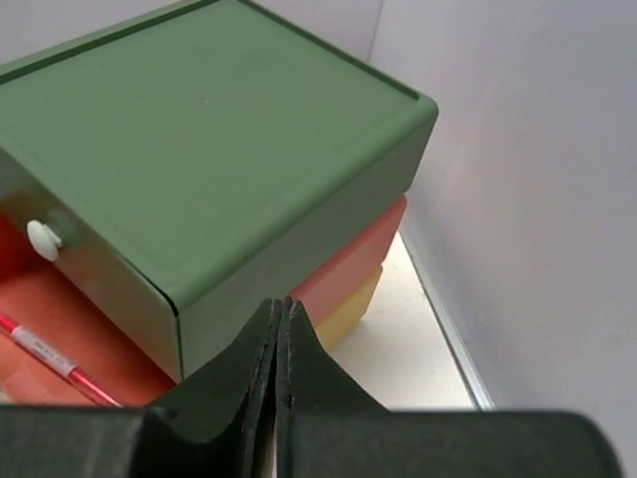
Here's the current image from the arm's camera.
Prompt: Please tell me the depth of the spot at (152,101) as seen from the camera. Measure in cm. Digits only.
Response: 29.1

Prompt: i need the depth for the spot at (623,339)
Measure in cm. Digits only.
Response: 35.5

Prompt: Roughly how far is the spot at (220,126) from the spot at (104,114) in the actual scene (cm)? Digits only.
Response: 5.9

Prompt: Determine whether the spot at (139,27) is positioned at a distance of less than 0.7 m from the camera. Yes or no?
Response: yes

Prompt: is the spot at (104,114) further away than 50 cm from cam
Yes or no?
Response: no

